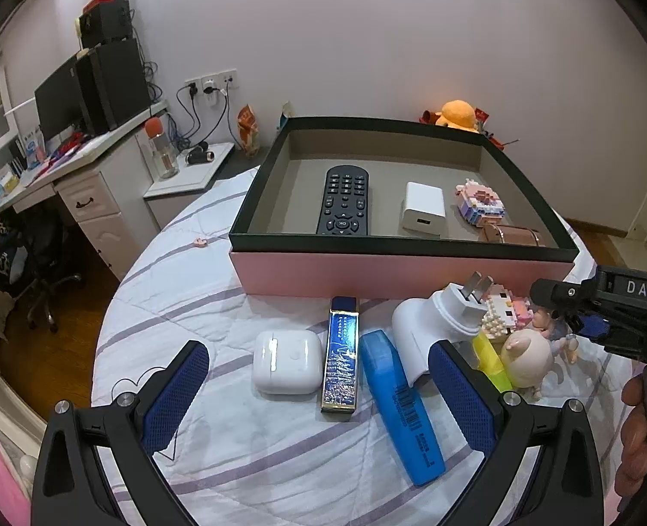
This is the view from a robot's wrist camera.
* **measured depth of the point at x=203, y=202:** 285 millimeters
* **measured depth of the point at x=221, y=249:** 228 millimeters
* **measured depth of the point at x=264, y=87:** 907 millimeters
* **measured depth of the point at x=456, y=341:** 127 millimeters
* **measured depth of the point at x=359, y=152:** 333 millimeters
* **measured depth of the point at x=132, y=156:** 749 millimeters
